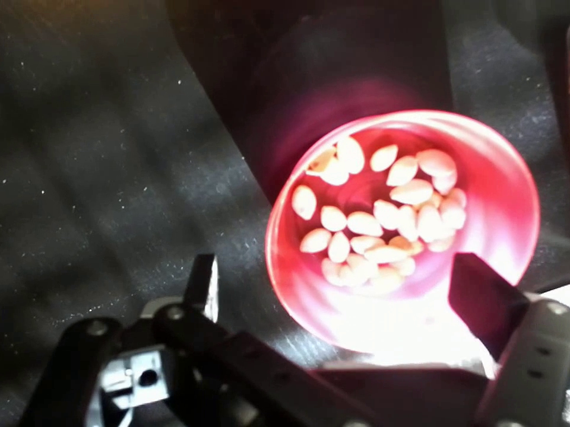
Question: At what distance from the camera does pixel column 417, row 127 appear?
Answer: About 8.6 in

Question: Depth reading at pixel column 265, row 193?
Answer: About 9.2 in

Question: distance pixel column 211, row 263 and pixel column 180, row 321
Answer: About 1.5 in

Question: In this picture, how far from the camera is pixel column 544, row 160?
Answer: About 9.4 in

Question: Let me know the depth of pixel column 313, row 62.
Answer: About 8.1 in

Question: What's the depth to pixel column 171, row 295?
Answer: About 10.1 in

